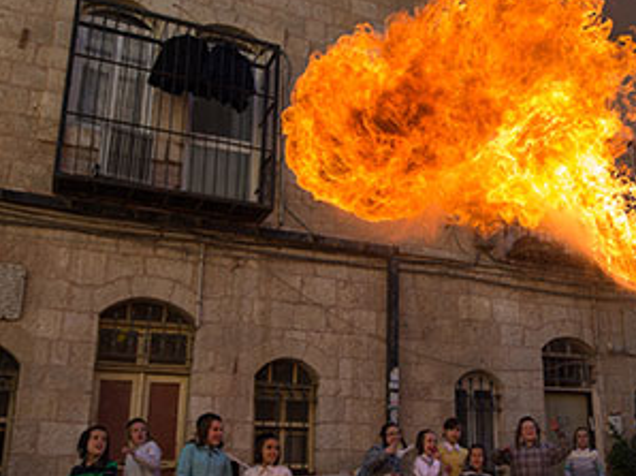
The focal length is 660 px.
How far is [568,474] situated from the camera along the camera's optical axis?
860cm

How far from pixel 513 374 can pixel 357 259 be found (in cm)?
292

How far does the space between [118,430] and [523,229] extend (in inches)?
243

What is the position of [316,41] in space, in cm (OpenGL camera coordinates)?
(0, 280, -972)

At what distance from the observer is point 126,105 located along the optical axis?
27.6 feet

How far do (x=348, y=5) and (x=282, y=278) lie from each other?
441 cm

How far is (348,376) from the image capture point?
8.50 metres

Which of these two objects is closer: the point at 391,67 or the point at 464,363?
the point at 391,67

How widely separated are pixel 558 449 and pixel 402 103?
4416 millimetres

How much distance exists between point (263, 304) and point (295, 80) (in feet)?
10.6

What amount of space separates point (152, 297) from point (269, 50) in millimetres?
3778

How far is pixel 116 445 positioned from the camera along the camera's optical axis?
7.46 meters

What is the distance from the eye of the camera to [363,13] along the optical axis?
33.4 ft

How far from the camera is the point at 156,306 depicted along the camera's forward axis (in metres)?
7.99

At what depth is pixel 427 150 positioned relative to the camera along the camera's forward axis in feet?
24.8

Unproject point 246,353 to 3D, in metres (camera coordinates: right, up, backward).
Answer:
(-0.87, -1.43, -8.05)

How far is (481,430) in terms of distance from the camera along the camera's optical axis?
30.3ft

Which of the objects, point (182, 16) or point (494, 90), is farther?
point (182, 16)

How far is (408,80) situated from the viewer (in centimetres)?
757

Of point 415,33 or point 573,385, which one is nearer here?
point 415,33

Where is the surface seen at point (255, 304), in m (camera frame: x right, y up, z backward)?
(-0.78, -0.85, -8.27)
